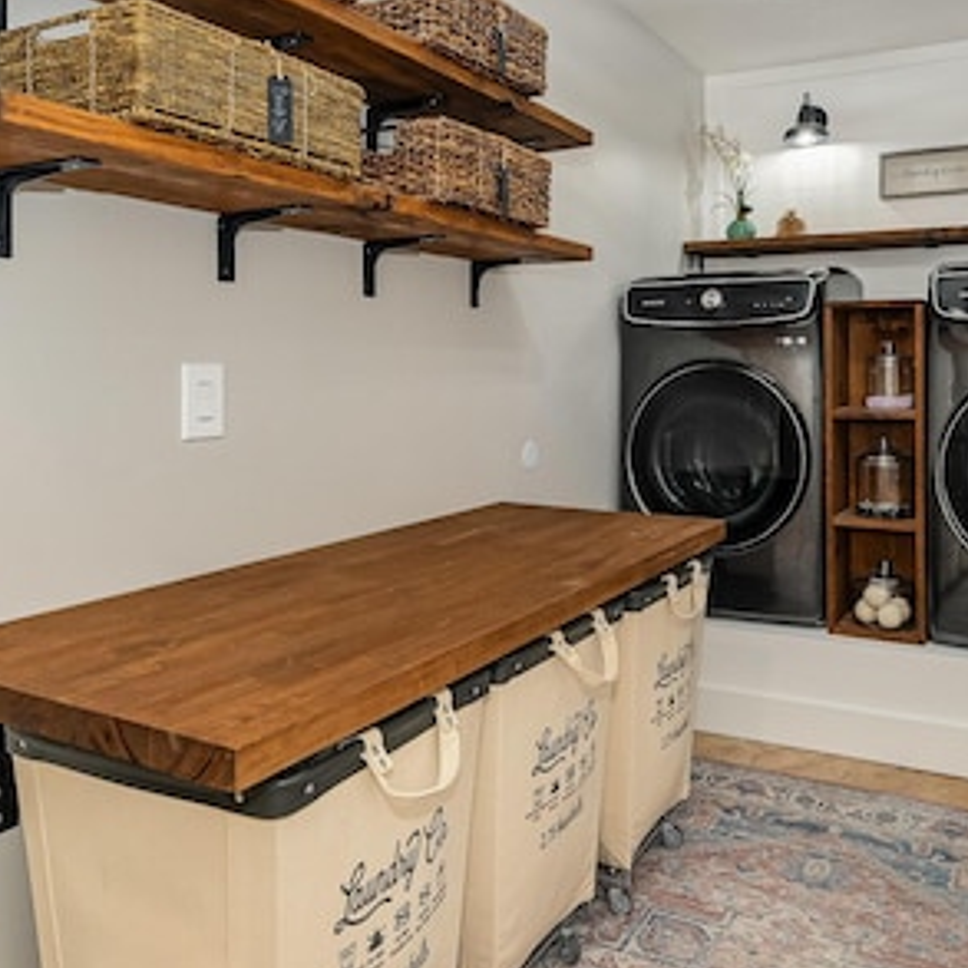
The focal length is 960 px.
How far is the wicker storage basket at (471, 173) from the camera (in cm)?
188.5
